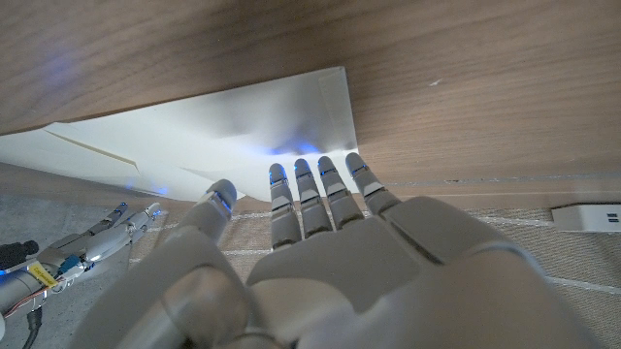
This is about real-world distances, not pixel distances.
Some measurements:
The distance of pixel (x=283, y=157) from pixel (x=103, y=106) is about 14.6 cm.
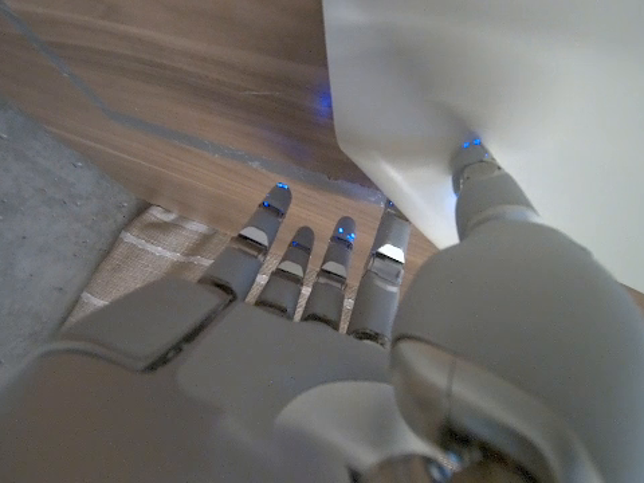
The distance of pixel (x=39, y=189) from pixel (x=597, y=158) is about 63.2 cm.
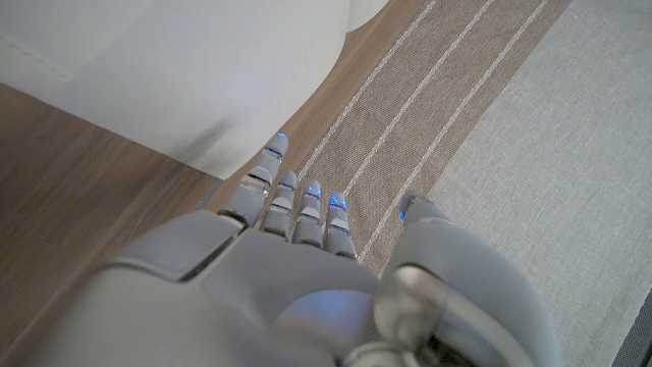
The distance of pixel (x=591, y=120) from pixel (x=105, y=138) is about 90.4 cm.
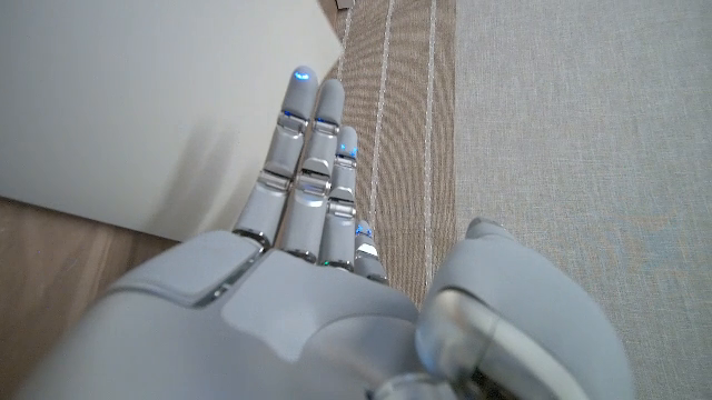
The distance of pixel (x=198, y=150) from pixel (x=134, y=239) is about 9.3 cm.
